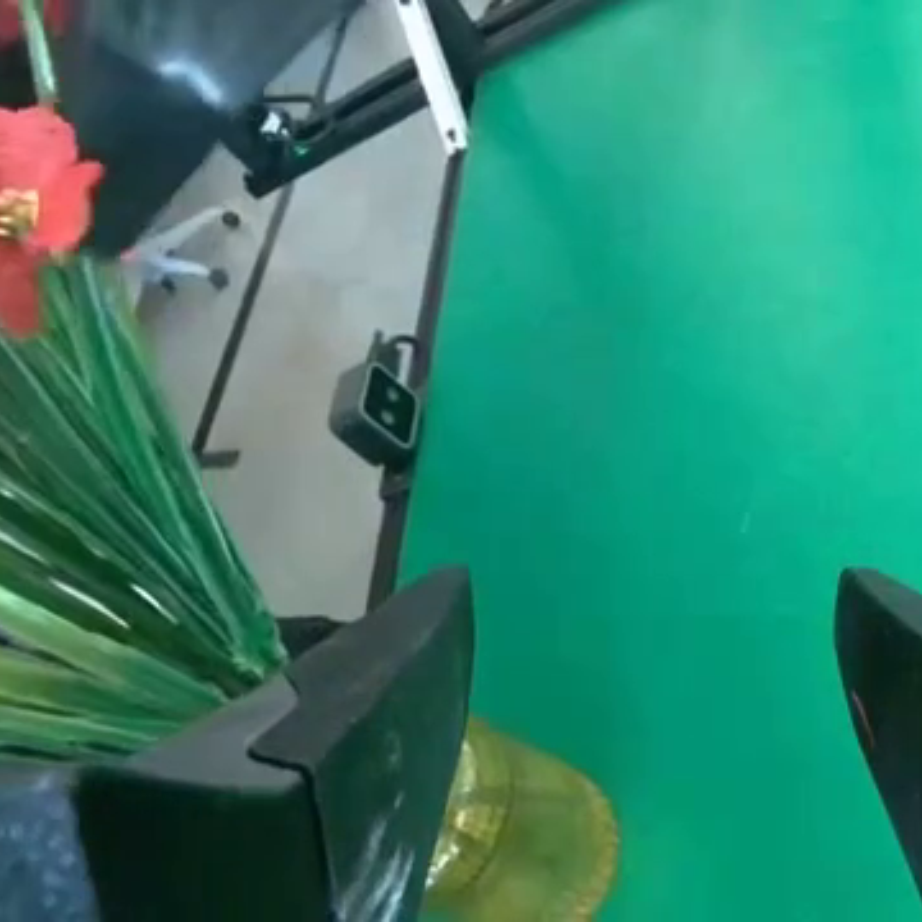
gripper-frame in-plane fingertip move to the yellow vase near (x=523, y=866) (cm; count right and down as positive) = [-3.0, 15.9]
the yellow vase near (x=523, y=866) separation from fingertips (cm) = 19.4
